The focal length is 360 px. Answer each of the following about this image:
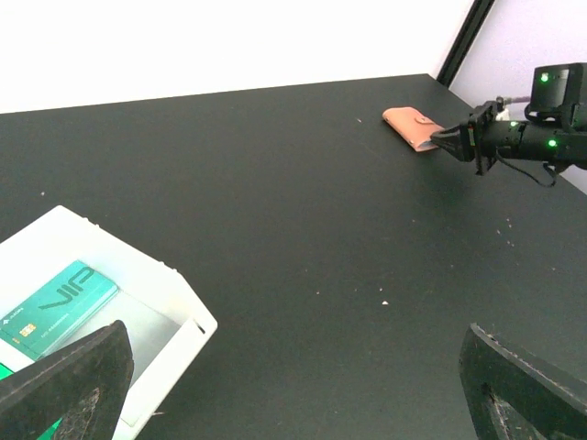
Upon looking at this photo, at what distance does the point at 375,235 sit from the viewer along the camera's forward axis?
48.4cm

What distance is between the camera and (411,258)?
1.536 ft

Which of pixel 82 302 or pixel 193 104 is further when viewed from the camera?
pixel 193 104

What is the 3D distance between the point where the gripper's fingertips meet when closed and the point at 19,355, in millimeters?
265

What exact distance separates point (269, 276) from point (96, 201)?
23.4cm

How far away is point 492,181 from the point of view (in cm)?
61.3

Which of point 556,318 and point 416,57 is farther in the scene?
point 416,57

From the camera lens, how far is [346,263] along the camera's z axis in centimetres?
44.4

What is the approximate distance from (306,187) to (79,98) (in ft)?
1.292

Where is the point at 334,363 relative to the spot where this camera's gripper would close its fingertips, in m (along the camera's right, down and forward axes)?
(0.039, 0.108, 0.264)

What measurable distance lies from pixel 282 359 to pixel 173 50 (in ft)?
1.675

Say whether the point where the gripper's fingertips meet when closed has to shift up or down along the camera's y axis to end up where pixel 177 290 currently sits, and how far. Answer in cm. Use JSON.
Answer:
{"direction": "down", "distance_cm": 2.5}

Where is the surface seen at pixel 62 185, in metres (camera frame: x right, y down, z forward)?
(-0.292, -0.047, 0.449)

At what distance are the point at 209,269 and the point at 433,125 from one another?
49.1cm

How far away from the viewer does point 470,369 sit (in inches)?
3.50

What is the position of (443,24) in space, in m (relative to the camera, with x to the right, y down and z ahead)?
(0.336, -0.448, 0.803)

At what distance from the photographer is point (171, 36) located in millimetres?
565

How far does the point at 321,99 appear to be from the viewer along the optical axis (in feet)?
2.289

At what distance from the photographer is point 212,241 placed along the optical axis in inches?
16.98

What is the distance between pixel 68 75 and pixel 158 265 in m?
0.414

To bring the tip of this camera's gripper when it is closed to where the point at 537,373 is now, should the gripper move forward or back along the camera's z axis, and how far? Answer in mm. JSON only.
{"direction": "back", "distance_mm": 28}

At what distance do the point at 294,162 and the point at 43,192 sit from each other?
335mm

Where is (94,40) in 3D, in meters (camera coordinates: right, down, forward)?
(-0.293, -0.267, 0.520)

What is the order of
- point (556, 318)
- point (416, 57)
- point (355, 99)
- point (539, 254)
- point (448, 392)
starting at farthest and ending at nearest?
point (416, 57) → point (355, 99) → point (539, 254) → point (556, 318) → point (448, 392)

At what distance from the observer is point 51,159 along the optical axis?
475 mm

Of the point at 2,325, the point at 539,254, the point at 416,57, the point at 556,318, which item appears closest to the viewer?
the point at 2,325

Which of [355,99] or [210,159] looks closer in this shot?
[210,159]
